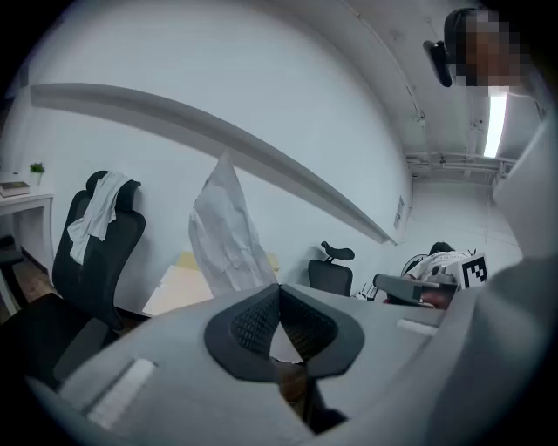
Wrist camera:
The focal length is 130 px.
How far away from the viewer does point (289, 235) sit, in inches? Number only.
41.7
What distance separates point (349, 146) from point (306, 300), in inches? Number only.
51.7
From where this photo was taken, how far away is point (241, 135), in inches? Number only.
26.1
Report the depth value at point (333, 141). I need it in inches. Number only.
35.4
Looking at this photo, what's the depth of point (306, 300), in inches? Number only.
3.1
